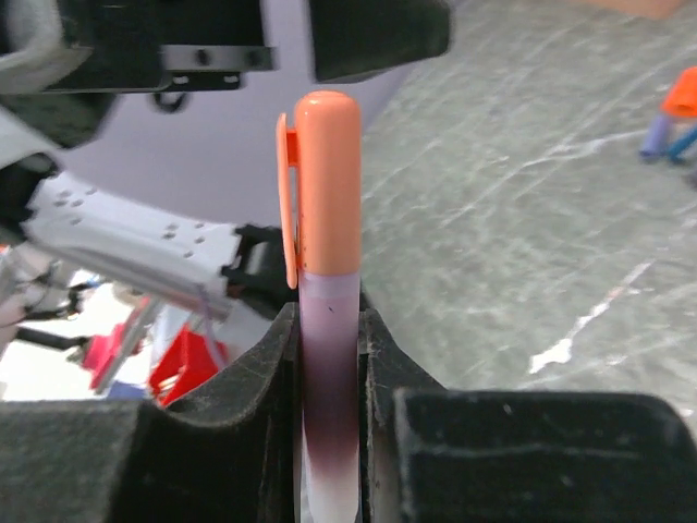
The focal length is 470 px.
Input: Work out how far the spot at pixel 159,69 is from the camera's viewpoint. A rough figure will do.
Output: ~0.16m.
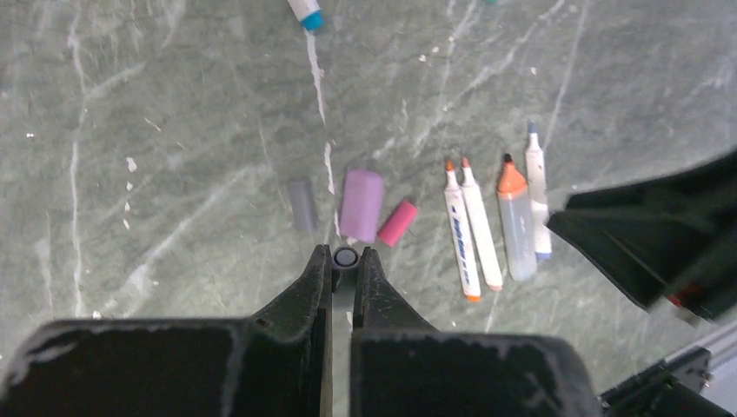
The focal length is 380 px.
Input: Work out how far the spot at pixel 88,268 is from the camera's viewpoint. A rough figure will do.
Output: ~0.19m.
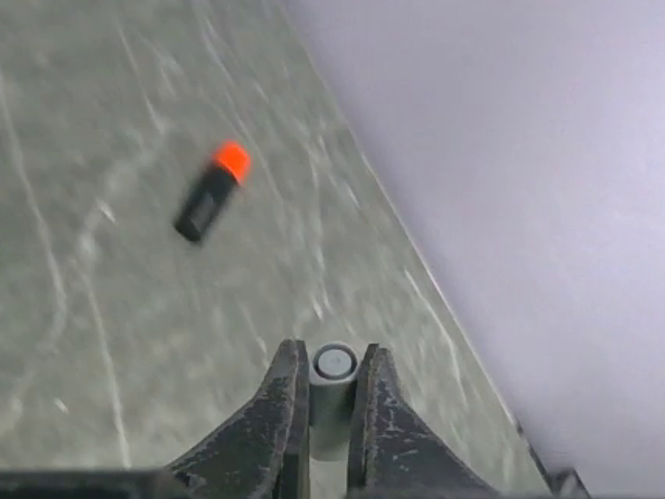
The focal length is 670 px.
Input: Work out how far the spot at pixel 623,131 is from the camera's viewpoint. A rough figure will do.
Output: ~0.65m.
